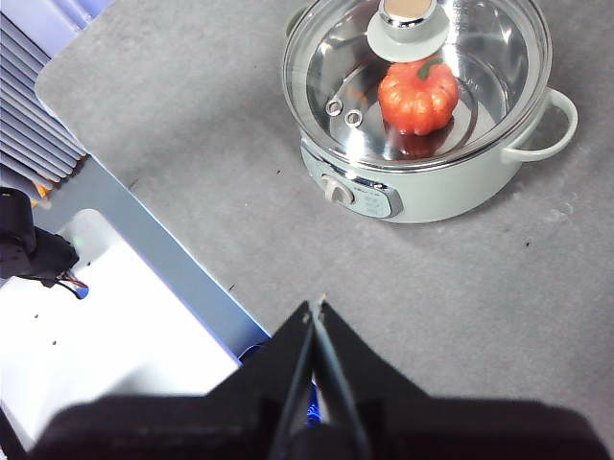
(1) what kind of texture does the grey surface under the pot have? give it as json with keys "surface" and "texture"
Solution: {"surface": "grey tabletop", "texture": "mottled with small dark specks"}
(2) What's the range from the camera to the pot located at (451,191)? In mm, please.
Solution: 396
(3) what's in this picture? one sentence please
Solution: a pale green electric pot with a clear lid and a small orange-red pumpkin visible through it sits on a grey surface, with dark gripper fingers at the bottom of the view.
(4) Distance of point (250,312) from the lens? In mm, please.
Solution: 494
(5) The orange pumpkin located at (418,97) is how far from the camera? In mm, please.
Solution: 420
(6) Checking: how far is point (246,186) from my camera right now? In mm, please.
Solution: 559
